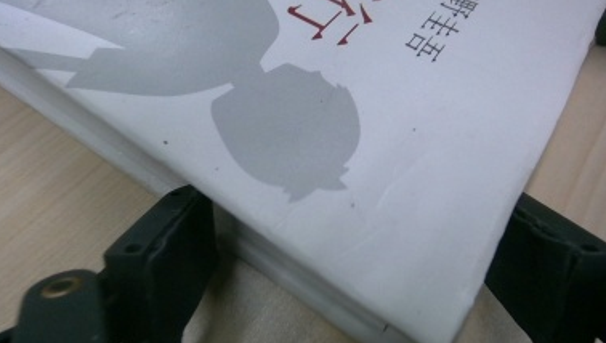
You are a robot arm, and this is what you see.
Q: How far from the camera would you say the point at x=282, y=322 is? Answer in a sentence.
A: I'd say 95 mm.
Q: How far from the camera would you say the point at x=238, y=290 is? Answer in a sentence.
A: I'd say 99 mm.
Q: How far from the camera would you say the point at x=558, y=154 is? Answer in a sentence.
A: I'd say 119 mm.
Q: How far from the camera would you say the point at x=21, y=223 is? Answer in a sentence.
A: I'd say 110 mm.
Q: How far from the camera would you say the point at x=18, y=260 is? Answer in a sentence.
A: I'd say 104 mm.
Q: How far from the camera would you say the point at x=331, y=334 is? Answer in a sentence.
A: I'd say 93 mm.
